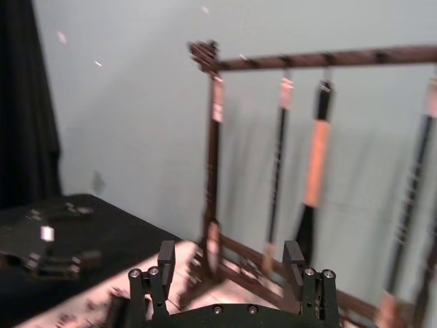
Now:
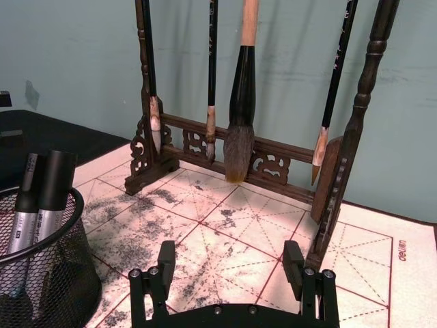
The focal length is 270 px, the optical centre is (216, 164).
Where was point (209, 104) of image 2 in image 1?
[267, 241]
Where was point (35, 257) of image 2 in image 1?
out of view
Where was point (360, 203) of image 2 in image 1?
out of view
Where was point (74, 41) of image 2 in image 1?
[144, 147]
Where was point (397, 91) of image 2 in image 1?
out of view
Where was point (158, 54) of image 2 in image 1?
hidden
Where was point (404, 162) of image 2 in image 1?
out of view
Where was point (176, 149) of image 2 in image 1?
[230, 271]
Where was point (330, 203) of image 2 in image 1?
out of view
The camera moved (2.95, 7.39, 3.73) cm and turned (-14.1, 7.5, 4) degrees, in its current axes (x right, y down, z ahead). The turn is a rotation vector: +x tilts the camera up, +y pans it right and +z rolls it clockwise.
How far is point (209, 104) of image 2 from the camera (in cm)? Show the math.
Same point in image 1: (267, 241)
Lens distortion: small
Without the rotation = (267, 241) rotated by (14.1, -7.5, -4) degrees = (232, 170)
Shift in y = 170 - 104 = 66 px
Pixels from centre = 170 - 164 = 6 px
Depth = (focal length * move down - pixels from centre * move ahead) / shift = (270 * 7.39 - 6 * 3.73) / 66 = (1995.3 - 22.38) / 66 = 1972.92 / 66 = 29.9 cm
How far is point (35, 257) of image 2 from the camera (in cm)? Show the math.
Same point in image 1: out of view, so can't triangulate
Depth by eye: about 16.4 cm
